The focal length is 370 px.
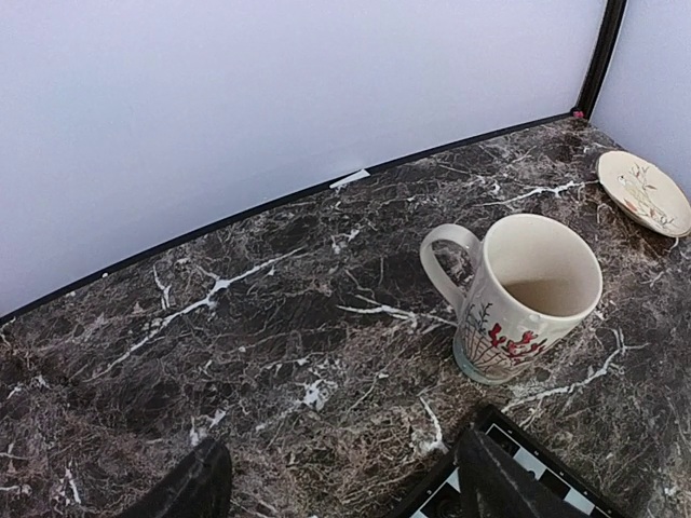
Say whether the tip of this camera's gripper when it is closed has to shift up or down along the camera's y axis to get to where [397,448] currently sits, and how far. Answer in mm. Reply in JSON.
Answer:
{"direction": "down", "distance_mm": 104}

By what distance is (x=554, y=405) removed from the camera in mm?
291

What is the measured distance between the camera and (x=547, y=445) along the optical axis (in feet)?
0.880

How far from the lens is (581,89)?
63.0 centimetres

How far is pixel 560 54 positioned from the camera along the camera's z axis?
0.528 metres

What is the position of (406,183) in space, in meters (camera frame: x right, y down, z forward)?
(0.095, -0.103, 0.488)

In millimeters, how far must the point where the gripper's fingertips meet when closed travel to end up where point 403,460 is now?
223

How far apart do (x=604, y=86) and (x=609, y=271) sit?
0.514 meters

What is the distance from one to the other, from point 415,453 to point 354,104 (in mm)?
399

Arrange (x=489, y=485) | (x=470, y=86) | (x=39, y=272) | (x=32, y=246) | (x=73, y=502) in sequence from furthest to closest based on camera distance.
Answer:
(x=470, y=86) → (x=39, y=272) → (x=32, y=246) → (x=73, y=502) → (x=489, y=485)

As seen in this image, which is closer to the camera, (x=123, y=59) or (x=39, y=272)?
(x=123, y=59)

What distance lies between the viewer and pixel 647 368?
296 millimetres

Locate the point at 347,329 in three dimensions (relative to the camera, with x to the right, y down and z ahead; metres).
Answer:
(0.011, 0.067, 0.358)

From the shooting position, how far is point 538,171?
503mm

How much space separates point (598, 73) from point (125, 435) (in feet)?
3.254

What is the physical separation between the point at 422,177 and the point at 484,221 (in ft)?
0.360

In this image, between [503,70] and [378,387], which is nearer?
[378,387]

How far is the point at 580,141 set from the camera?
0.557m

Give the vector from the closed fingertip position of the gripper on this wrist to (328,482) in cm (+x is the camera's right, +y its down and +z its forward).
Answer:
(-0.9, 12.9, 17.5)

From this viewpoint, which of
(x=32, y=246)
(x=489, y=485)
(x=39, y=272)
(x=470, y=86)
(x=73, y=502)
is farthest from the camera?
(x=470, y=86)

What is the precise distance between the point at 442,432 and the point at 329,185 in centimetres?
35.0

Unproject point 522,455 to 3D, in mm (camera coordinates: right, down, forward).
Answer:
(154, 162, 252)

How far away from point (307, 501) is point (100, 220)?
1.244 ft

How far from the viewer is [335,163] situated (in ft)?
1.645

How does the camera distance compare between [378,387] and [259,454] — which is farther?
[378,387]

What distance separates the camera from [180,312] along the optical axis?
378 millimetres

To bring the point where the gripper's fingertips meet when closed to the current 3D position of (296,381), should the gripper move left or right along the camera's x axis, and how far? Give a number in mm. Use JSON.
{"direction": "left", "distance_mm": 39}
